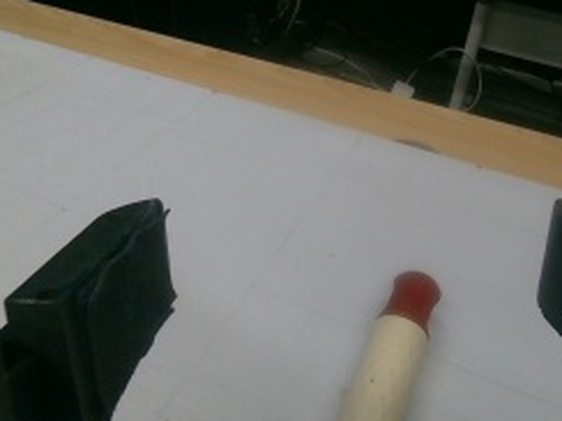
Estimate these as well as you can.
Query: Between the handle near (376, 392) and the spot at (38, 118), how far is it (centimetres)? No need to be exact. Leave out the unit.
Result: 30
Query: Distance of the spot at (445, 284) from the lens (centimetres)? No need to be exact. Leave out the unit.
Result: 24
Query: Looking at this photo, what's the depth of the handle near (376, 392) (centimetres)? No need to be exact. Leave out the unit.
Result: 18
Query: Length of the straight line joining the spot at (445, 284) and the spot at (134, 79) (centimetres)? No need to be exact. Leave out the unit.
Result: 28
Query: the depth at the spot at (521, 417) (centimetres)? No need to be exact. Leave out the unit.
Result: 19
